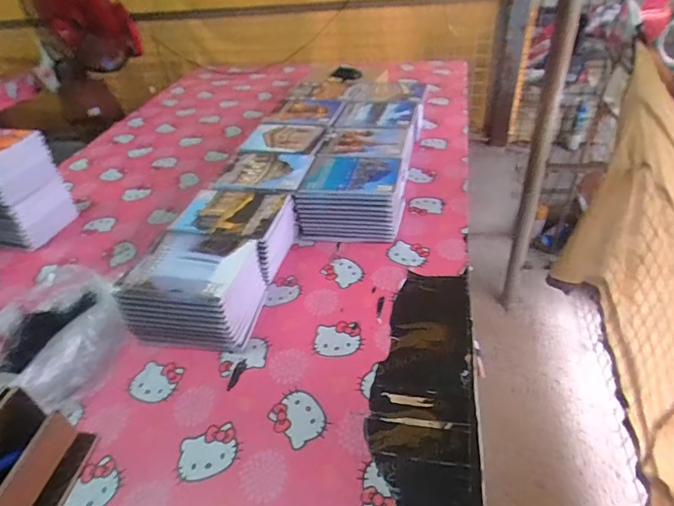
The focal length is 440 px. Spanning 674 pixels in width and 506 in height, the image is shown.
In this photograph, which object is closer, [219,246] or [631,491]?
[219,246]

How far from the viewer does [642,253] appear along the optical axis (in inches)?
61.52

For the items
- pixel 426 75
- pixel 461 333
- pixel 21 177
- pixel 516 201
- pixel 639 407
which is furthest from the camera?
pixel 516 201

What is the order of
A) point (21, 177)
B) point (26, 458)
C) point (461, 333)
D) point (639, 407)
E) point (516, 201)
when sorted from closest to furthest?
point (26, 458) < point (461, 333) < point (21, 177) < point (639, 407) < point (516, 201)

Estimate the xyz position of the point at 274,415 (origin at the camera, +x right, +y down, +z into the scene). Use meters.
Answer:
(-0.092, 0.239, 0.652)

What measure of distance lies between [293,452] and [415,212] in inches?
24.38

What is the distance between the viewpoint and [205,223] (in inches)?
33.65

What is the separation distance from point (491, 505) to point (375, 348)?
0.88m

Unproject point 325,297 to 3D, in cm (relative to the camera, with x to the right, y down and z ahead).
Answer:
(-2.1, 8.3, 83.9)

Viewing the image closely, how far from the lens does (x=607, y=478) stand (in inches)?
56.06

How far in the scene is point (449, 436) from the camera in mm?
607

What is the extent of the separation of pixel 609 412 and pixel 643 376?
198 mm

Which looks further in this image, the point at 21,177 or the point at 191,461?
the point at 21,177

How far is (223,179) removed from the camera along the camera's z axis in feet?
3.16

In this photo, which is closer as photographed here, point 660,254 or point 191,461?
point 191,461

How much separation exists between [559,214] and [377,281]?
1.85 meters

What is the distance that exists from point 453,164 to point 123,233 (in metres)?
0.88

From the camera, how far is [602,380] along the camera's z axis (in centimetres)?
174.3

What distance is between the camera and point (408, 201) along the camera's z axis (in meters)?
1.07

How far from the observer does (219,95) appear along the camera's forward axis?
180.2 cm

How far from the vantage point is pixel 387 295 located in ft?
2.72

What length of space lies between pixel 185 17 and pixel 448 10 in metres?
1.28

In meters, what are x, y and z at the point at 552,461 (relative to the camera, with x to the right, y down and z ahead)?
(0.700, 0.676, 1.443)
